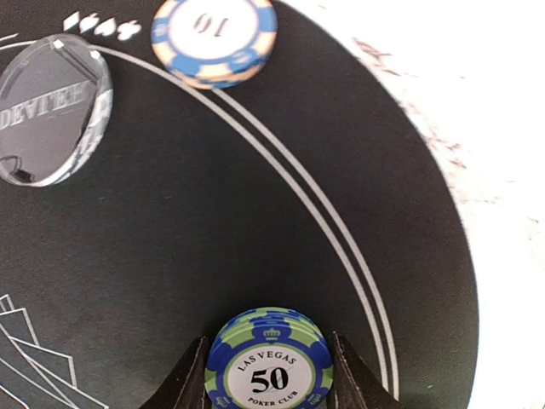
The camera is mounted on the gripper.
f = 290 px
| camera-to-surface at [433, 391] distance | 0.100 m |
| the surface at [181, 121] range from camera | 0.094 m |
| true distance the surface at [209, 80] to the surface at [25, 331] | 0.127 m |
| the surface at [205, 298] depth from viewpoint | 0.094 m |
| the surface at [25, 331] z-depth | 0.089 m |
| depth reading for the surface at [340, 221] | 0.097 m |
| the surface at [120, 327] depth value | 0.092 m |
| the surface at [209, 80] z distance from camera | 0.086 m |
